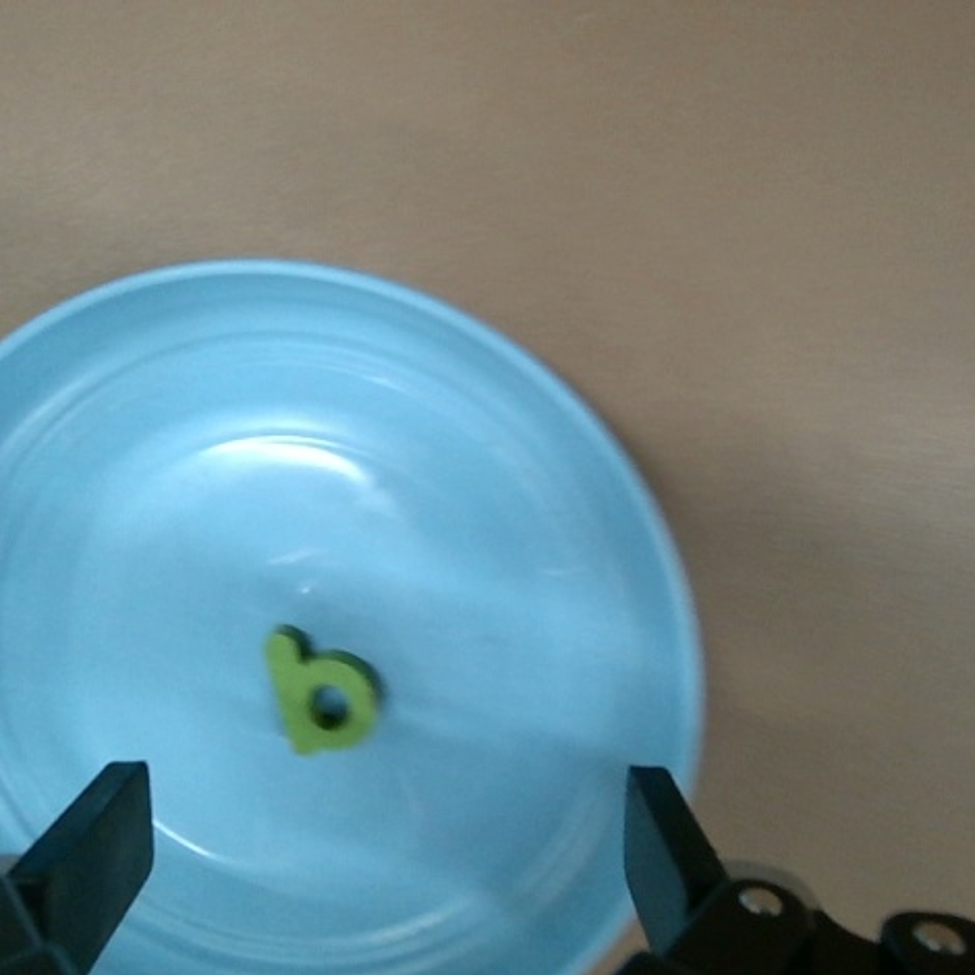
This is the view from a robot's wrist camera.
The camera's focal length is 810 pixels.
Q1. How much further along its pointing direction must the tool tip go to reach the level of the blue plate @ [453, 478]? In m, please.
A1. 0.031 metres

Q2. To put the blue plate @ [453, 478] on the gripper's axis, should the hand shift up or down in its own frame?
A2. Up

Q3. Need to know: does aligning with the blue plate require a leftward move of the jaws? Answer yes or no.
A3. No

